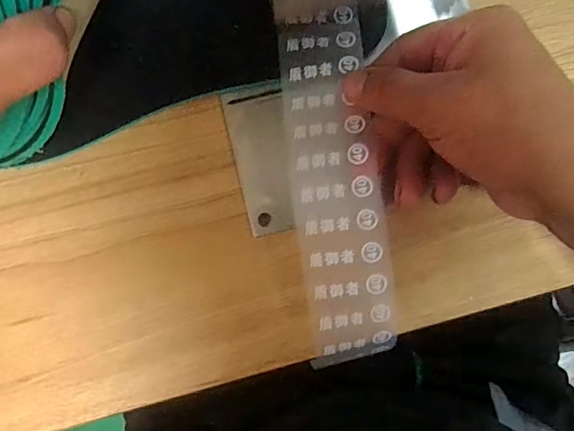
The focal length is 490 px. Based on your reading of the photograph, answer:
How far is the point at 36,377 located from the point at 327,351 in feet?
0.482

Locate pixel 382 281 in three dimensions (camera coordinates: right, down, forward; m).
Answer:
(0.047, 0.032, 0.239)

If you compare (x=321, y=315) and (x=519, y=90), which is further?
(x=321, y=315)

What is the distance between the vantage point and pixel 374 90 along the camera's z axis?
0.225 m

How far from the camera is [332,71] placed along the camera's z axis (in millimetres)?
249

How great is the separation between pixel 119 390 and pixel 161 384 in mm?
21

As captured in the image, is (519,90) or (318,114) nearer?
(519,90)

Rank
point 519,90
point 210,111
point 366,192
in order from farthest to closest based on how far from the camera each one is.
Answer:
point 210,111 → point 366,192 → point 519,90

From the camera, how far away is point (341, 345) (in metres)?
0.250

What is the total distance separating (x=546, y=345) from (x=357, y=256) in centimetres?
28.7

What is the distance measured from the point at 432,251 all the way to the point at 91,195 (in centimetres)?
18.0

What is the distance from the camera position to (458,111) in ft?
0.635

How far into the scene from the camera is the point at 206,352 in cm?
25.1

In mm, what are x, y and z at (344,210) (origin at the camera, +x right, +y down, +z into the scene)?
(28, -2, 238)

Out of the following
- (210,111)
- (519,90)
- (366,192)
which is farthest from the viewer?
(210,111)

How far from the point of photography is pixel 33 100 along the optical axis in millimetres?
212

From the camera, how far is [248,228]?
0.840 feet

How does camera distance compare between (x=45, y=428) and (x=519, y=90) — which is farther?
(x=45, y=428)

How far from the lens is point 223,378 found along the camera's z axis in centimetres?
25.0

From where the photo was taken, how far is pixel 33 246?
253 mm

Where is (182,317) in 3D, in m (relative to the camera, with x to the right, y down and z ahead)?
(-0.054, 0.052, 0.252)

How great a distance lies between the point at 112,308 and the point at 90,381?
38 mm
